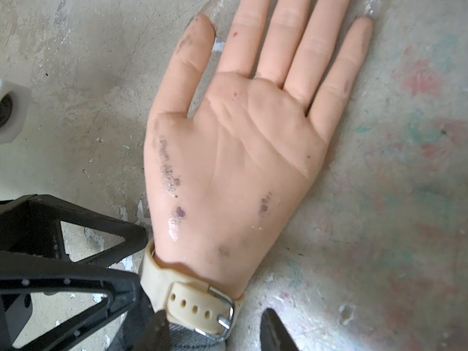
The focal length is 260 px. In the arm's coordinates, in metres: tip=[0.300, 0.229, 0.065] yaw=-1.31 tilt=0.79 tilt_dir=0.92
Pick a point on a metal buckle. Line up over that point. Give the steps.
Metal buckle: pixel (225, 320)
Spot straight below the gripper: (266, 288)
Error right in the image: about -0.006 m
Error up in the image: about -0.006 m
Image right, in the arm's axes = (cos(yaw), sin(yaw)) = (cos(-1.31), sin(-1.31)) = (0.258, -0.966)
Image up, in the arm's axes = (-sin(yaw), cos(yaw)) = (0.966, 0.258)
Move = error right * image right + error up * image up = -0.006 * (0.258, -0.966) + (-0.006) * (0.966, 0.258) = (-0.007, 0.004) m
New position = tip + move = (0.300, 0.229) + (-0.007, 0.004) = (0.293, 0.233) m
Length of the move = sqrt((-0.007)^2 + 0.004^2) = 0.008 m
Lined up to begin with (within 0.02 m)? 0.008 < 0.02, so yes
